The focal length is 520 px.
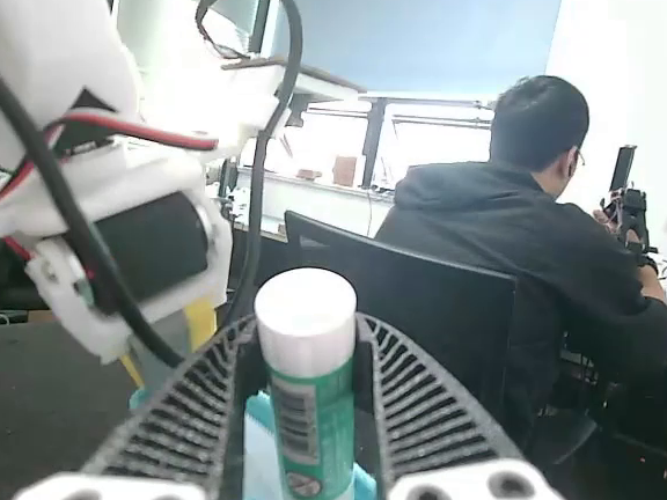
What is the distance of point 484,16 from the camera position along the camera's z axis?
8.039 ft

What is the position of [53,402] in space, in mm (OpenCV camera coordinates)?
(-239, 130, 459)

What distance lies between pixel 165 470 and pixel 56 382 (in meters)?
0.484

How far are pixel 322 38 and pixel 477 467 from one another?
10.461ft

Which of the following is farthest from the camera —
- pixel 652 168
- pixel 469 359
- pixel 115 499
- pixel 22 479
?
pixel 652 168

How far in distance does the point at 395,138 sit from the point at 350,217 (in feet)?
1.562

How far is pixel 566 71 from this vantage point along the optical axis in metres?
2.217

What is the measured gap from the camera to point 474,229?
0.849 meters

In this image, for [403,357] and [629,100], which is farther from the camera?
[629,100]

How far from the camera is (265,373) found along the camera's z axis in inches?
4.85

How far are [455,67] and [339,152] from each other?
0.754 m

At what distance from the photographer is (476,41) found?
247.3 centimetres

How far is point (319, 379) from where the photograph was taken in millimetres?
120

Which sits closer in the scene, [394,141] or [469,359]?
[469,359]

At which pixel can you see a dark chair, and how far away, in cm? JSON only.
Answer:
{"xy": [407, 300], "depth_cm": 76.2}

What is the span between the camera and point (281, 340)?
0.112 metres

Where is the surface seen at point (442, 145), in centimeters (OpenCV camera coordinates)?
(54.4, -52.1, 258.7)

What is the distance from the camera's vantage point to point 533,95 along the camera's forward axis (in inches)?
36.20
